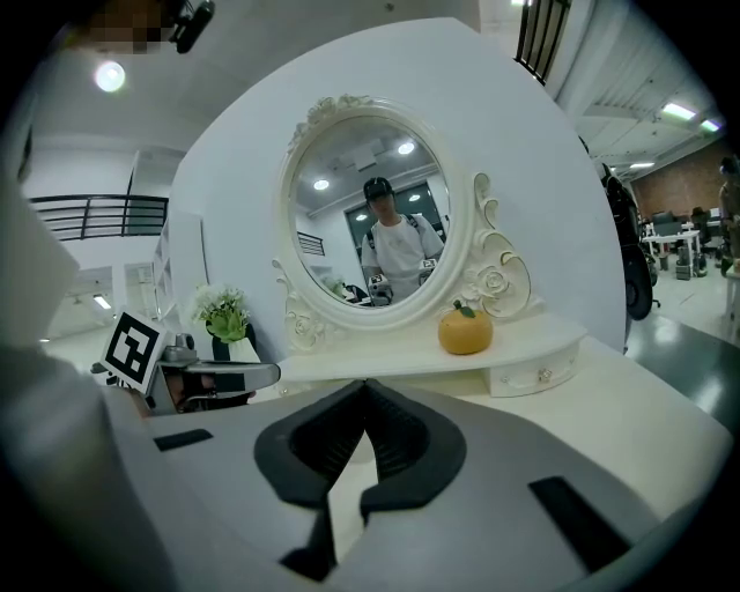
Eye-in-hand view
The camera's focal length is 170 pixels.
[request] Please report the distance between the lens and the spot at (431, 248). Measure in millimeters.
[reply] about 381 mm
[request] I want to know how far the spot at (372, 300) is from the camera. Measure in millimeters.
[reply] about 449 mm
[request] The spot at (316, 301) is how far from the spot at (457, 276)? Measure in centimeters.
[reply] about 36.0 cm
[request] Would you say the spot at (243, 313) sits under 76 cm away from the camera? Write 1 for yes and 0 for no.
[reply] 1
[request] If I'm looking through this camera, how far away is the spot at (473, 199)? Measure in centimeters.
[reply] about 30.3 cm
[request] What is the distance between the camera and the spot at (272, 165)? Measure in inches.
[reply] about 23.4 in
